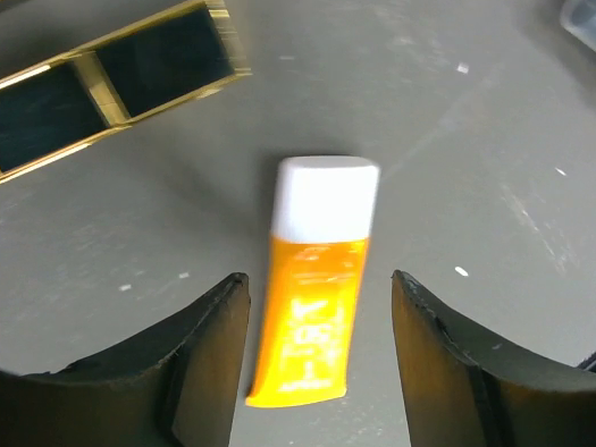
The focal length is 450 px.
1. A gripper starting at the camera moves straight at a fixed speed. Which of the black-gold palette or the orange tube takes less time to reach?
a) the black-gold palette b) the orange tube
a
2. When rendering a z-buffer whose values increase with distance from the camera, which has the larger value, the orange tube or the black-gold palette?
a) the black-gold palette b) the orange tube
b
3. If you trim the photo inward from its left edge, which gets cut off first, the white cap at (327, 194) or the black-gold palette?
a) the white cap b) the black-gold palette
b
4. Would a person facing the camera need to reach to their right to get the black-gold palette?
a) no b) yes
b
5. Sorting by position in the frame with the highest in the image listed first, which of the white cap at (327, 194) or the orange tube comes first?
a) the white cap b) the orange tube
a
